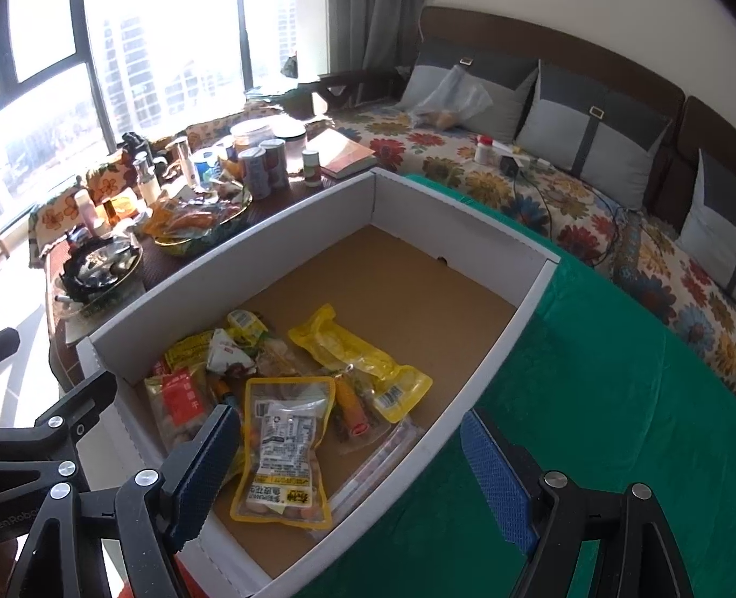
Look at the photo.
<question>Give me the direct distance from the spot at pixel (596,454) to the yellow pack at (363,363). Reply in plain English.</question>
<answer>~27.4 centimeters</answer>
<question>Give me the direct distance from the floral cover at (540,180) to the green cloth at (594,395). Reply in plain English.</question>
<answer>~83.5 centimeters</answer>
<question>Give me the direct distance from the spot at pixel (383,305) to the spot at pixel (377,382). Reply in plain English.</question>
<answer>~11.3 centimeters</answer>
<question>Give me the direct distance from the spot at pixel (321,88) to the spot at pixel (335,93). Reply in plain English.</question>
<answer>~7.6 centimeters</answer>
